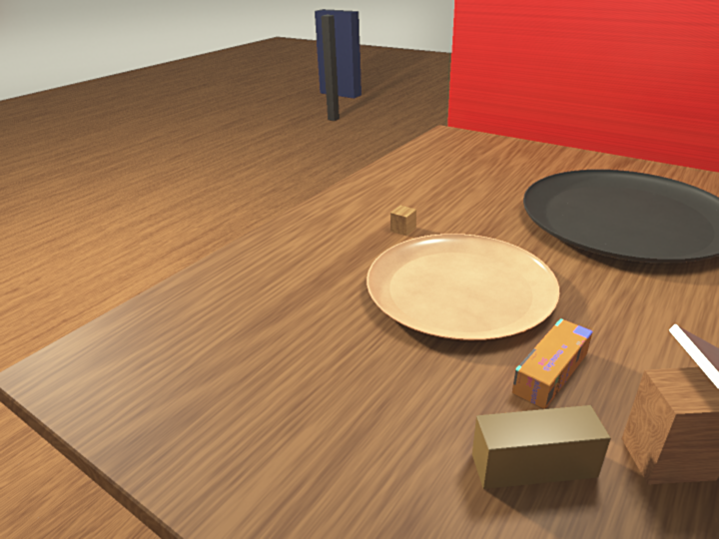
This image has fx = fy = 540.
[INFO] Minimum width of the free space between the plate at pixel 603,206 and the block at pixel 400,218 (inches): 6.0 inches
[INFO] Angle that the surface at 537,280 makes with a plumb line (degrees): 69 degrees
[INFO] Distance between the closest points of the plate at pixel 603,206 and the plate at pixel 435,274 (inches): 2.2 inches
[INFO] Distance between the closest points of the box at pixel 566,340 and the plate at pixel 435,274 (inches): 0.7 inches
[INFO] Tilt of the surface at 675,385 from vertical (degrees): 90 degrees
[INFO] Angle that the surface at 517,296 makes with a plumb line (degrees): 90 degrees
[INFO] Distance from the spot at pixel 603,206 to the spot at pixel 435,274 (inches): 12.4 inches
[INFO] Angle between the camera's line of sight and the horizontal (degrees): 32 degrees
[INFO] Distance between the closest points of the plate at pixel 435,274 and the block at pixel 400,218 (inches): 1.5 inches
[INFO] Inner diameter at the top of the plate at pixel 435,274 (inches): 8.3 inches
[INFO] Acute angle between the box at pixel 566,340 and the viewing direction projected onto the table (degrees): 42 degrees
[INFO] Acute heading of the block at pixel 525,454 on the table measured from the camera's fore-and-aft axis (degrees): 86 degrees
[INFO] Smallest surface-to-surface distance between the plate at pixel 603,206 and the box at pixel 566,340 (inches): 6.6 inches
